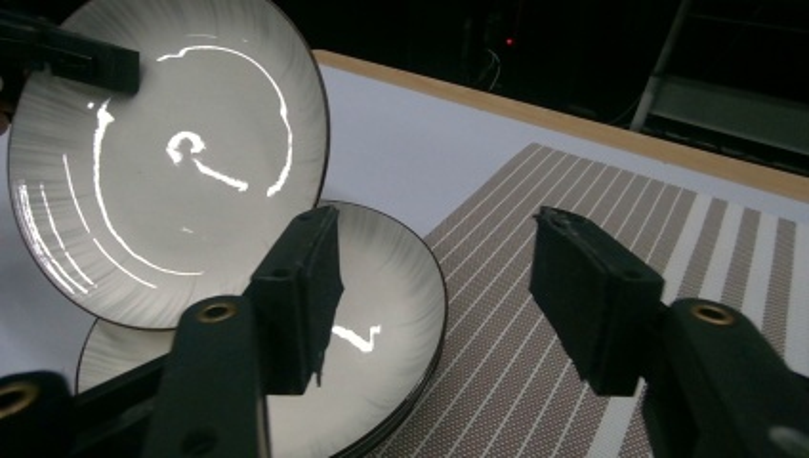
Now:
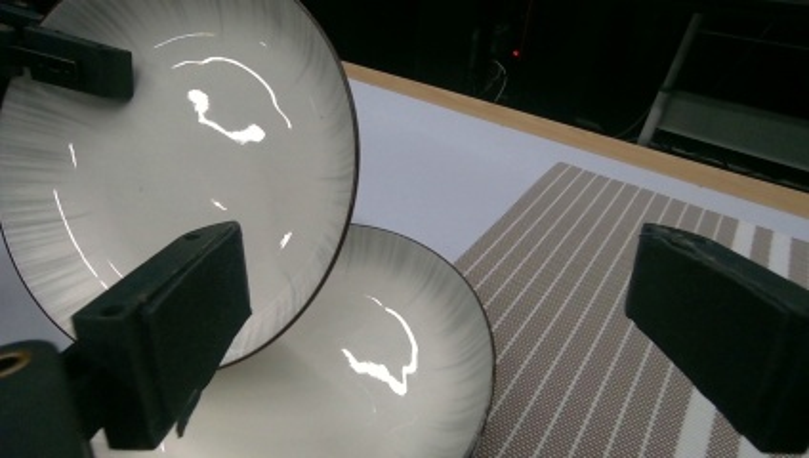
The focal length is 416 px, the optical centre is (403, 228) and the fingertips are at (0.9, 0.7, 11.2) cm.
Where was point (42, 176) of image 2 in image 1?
[55, 160]
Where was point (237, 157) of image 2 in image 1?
[229, 143]
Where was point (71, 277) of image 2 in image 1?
[77, 247]
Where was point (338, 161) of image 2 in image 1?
[313, 146]
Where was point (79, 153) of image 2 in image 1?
[87, 141]
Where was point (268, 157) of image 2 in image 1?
[255, 144]
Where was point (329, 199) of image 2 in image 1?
[305, 178]
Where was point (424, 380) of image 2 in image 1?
[388, 335]
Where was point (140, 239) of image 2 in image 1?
[139, 217]
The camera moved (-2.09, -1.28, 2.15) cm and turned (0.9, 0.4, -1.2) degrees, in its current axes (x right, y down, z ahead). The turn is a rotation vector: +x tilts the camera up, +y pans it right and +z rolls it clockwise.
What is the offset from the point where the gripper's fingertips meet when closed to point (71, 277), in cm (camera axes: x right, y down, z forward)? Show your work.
In image 1: (77, 247)
Lens distortion: small
With the camera's turn undone = (77, 247) rotated by (-0.9, -0.4, 1.2) degrees = (72, 247)
Parallax in y = 247 - 277 = -30 px
Pixels from centre = 247 - 228 = 19 px
Depth = (focal length × move down - pixels from centre × move ahead) / parallax = (416 × (-1.28) - 19 × 2.15) / (-30) = (-532.48 - 40.85) / (-30) = -573.33 / (-30) = 19.1 cm
Right of the camera ≈ -15.4 cm
Down from the camera ≈ 2.3 cm
Offset = (right, down, depth) - fingertips = (-15.4, 2.3, 19.1) - (0.9, 0.7, 11.2) = (-16.3, 1.6, 7.9) cm
Would the fingertips close on that exact spot? no
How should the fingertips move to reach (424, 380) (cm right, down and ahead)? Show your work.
In image 1: (388, 335)
Lens distortion: small
With the camera's turn undone = (388, 335) rotated by (-0.9, -0.4, 1.2) degrees = (383, 342)
Parallax in x = 383 - 424 = -41 px
Pixels from centre = 383 - 403 = -20 px
Depth = (focal length × move right - pixels from centre × move ahead) / parallax = (416 × (-2.09) - (-20) × 2.15) / (-41) = (-869.44 - (-43)) / (-41) = -826.44 / (-41) = 20.2 cm
Right of the camera = (x - centre x) × depth / focal length = (424 - 403) × 20.2 / 416 = 1.0 cm
Down from the camera = (y - centre y) × depth / focal length = (380 - 228) × 20.2 / 416 = 7.4 cm
Offset = (right, down, depth) - fingertips = (1.0, 7.4, 20.2) - (0.9, 0.7, 11.2) = (0.1, 6.7, 9.0) cm
Would the fingertips close on that exact spot? no
